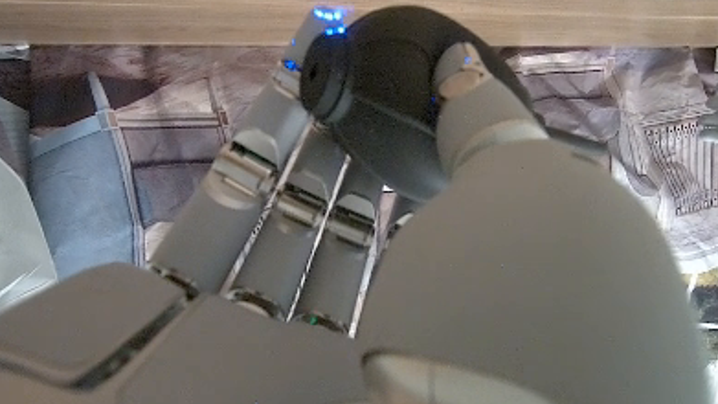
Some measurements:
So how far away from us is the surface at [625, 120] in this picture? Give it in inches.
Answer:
32.5 in
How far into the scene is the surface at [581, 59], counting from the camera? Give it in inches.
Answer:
31.8 in
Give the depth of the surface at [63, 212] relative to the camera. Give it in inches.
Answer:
23.1 in
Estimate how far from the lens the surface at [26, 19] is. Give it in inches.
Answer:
19.3 in
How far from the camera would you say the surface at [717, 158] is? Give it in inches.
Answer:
33.7 in
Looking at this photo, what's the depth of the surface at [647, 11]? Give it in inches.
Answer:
23.7 in
